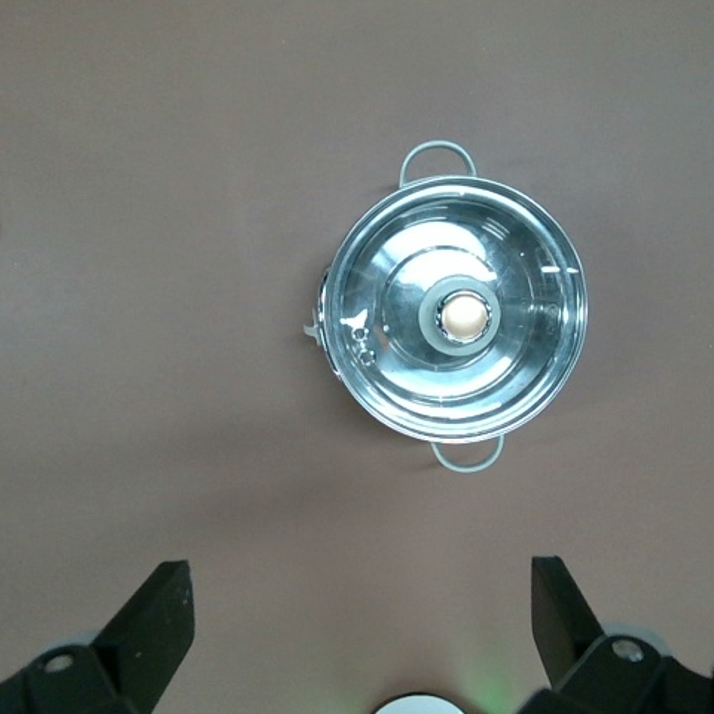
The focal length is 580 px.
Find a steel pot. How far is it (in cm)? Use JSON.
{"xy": [448, 326], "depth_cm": 47.5}
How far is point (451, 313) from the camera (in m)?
0.47
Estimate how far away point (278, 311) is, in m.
0.65
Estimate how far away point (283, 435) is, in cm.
66.2
